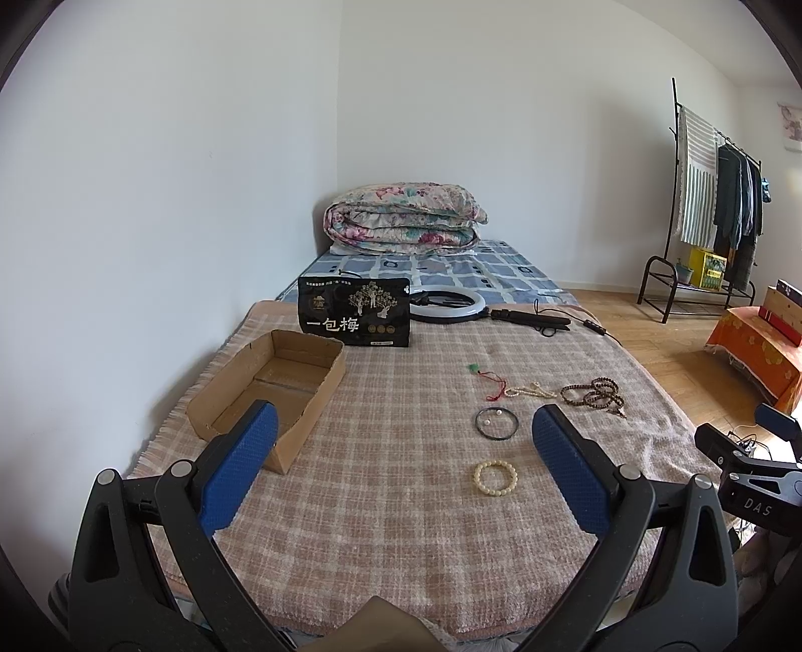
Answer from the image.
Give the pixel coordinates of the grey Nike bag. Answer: The camera can't see the grey Nike bag from here.
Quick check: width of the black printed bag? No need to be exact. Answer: 146 millimeters.
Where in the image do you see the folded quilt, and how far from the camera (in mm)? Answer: column 401, row 216, 1360 millimeters
